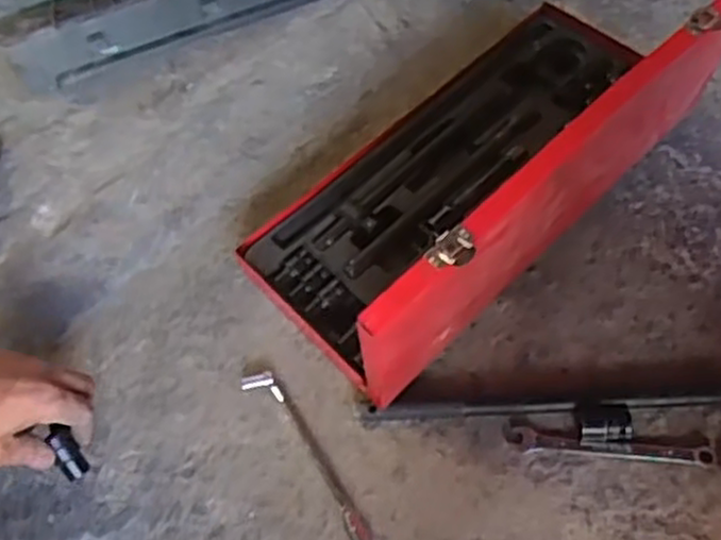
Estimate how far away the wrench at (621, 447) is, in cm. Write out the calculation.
Edges: (504, 435), (715, 457)
Real span parallel to the image plane ≈ 16.6 cm
Span in the image = √((715 - 504)² + (457 - 435)²) = 212 px
Focal length ≈ 780 px
Distance from the camera = focal length × real span / span in the image = 780 × 16.6 / 212 = 61.1 cm
